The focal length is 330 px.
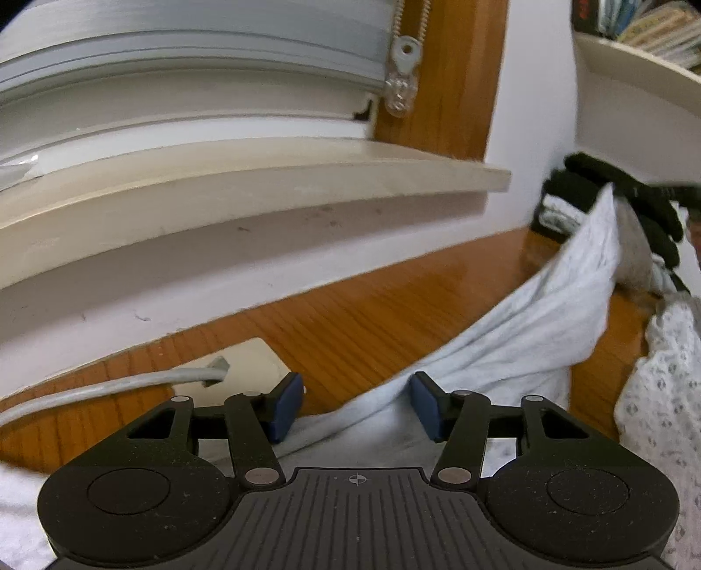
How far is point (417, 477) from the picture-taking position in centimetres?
5.8

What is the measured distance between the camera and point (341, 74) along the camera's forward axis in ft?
0.844

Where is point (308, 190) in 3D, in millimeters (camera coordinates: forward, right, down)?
(177, -28, -61)

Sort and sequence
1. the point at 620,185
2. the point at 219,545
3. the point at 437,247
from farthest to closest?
the point at 620,185
the point at 437,247
the point at 219,545

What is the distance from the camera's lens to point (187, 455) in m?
0.062

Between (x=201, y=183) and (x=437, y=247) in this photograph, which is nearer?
(x=201, y=183)

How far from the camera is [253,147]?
0.209 meters

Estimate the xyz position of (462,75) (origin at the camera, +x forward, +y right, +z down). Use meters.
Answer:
(0.260, 0.104, -0.223)

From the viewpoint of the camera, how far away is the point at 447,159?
0.948 ft

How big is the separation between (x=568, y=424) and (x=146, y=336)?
0.746 feet

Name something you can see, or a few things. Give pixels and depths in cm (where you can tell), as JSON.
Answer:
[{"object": "worktop", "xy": [373, 302], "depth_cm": 26.9}, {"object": "pale garment", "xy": [547, 324]}]

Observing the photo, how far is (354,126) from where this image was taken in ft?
1.101

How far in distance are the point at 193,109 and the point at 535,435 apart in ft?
0.966

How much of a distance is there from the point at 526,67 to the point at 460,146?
8.70 inches

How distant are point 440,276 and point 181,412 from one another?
285 mm

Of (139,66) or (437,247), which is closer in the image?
(139,66)

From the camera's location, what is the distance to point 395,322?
249mm

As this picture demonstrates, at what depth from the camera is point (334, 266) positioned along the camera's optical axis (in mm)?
278
